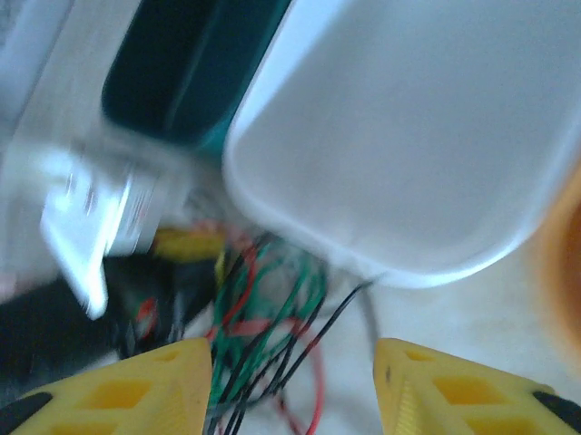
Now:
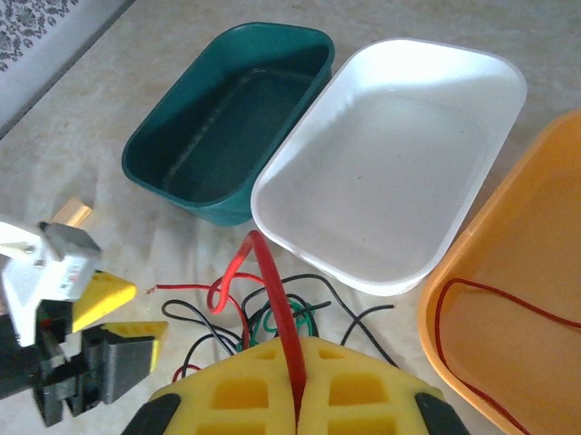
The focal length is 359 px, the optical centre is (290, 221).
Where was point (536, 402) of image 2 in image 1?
out of view
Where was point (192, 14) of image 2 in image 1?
out of view
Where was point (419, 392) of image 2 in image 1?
on the gripper
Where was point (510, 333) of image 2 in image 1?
out of view
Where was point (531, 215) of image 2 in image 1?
out of view
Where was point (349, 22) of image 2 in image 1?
out of view
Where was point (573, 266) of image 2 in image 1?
out of view
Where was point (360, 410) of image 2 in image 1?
on the gripper
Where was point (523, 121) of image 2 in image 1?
out of view
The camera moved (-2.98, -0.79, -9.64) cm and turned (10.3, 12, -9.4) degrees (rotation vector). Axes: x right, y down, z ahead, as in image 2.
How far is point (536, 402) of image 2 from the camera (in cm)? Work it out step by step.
In image 1: out of view, so can't triangulate
Depth by eye: about 24.0 cm
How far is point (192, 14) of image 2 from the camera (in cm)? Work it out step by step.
In image 1: out of view, so can't triangulate
Depth by eye: about 59.9 cm
